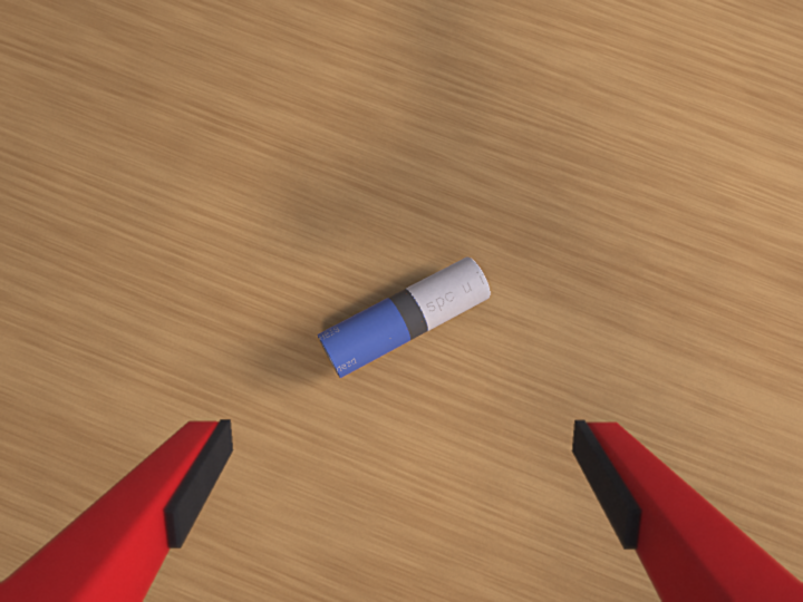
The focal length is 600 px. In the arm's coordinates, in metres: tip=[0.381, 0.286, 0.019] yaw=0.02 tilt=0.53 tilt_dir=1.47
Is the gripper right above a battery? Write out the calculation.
Battery: pixel (404, 316)
Going straight down, the gripper lands at: (383, 446)
Error right in the picture ≈ 0.007 m
Error up in the picture ≈ 0.045 m
Picture right, in the arm's axes = (cos(yaw), sin(yaw)) = (cos(0.02), sin(0.02)) = (1.000, 0.020)
Picture up, in the arm's axes = (-sin(yaw), cos(yaw)) = (-0.020, 1.000)
Move = error right × picture right + error up × picture up = 0.007 × (1.000, 0.020) + 0.045 × (-0.020, 1.000) = (0.006, 0.045) m
New position = tip + move = (0.381, 0.286) + (0.006, 0.045) = (0.387, 0.331) m
Length of the move = √(0.006² + 0.045²) = 0.045 m
Lined up (within 0.02 m)? 0.045 ≥ 0.02, so no
